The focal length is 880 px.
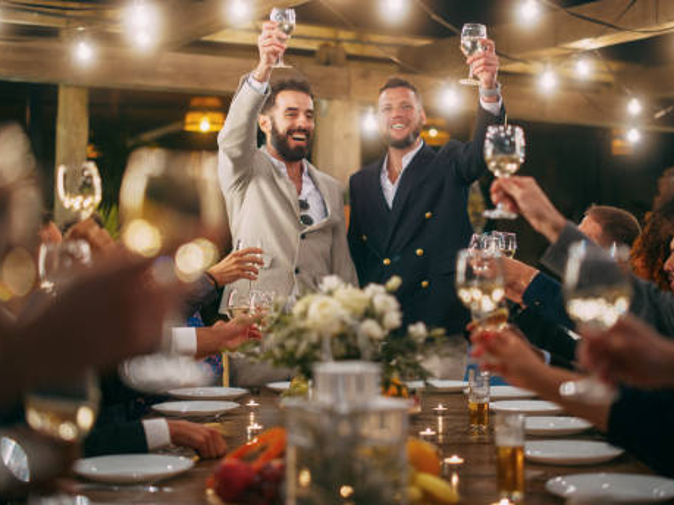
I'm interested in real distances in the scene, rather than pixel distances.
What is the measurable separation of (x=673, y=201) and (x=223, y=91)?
4.73 metres

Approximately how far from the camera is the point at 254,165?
3.70m

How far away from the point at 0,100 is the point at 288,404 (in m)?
7.14

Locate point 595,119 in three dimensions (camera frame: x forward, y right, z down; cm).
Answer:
(822, 241, -124)

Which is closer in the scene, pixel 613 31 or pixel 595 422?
pixel 595 422

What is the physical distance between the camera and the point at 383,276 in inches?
145

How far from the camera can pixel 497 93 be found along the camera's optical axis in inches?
130

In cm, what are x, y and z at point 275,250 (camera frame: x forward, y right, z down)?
(364, -25, -1)

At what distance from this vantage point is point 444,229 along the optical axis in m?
3.69

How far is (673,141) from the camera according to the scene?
33.6 ft

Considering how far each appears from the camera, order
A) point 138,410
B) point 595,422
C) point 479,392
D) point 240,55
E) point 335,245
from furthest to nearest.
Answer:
point 240,55 > point 335,245 > point 138,410 > point 479,392 > point 595,422

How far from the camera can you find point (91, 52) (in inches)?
217

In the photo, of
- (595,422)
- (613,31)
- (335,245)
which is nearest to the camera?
(595,422)

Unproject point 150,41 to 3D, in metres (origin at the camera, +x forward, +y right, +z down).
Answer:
(5.92, -1.25, -1.41)

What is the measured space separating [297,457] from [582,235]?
3.06 feet

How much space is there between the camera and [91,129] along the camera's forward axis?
25.7ft

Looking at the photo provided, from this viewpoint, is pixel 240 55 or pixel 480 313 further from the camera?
pixel 240 55

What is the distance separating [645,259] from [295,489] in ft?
7.34

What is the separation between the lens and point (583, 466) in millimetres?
1772

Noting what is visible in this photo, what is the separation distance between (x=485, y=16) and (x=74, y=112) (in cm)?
316

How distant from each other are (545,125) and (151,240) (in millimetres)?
9228

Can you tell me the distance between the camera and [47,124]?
25.0 feet

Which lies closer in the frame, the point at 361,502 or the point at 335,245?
the point at 361,502
